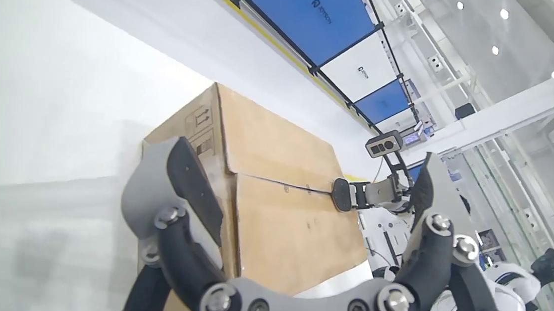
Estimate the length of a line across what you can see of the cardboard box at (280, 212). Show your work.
True size: about 27.2 cm
Endpoints: (204, 91), (323, 281)
Apparent size = sqrt((323 - 204)^2 + (281 - 91)^2) = 224 px
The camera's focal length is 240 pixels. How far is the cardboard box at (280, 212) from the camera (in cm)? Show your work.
Depth = focal length * true size / apparent size = 240 * 27.2 / 224 = 29.1 cm
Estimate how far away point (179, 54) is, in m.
1.40
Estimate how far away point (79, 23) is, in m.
0.33
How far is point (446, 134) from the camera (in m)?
5.06
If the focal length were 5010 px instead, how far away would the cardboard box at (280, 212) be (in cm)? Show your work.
Depth = focal length * true size / apparent size = 5010 * 27.2 / 224 = 608.4 cm
